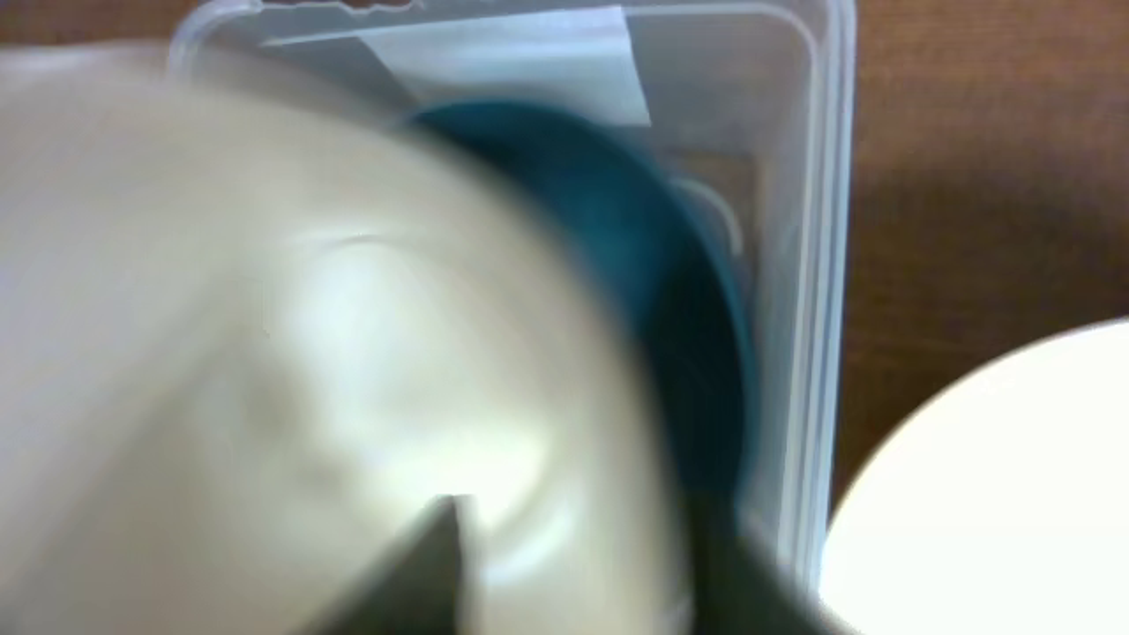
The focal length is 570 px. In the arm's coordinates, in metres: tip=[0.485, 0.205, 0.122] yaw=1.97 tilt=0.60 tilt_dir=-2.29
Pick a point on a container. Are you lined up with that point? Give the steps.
Container: pixel (754, 175)
Where the gripper would land if lowered straight down: (656, 443)
Gap right in the picture ≈ 0.038 m
Gap up in the picture ≈ 0.099 m
Picture right, in the arm's axes = (cos(yaw), sin(yaw)) = (cos(1.97), sin(1.97)) = (-0.389, 0.921)
Picture up, in the arm's axes = (-sin(yaw), cos(yaw)) = (-0.921, -0.389)
Move = gap right * picture right + gap up * picture up = 0.038 * (-0.389, 0.921) + 0.099 * (-0.921, -0.389) = (-0.106, -0.004) m
Target = tip + move = (0.485, 0.205) + (-0.106, -0.004) = (0.379, 0.201) m
Length of the move = sqrt((-0.106)^2 + (-0.004)^2) = 0.106 m
Lined up (within 0.02 m)? 0.106 >= 0.02, so no
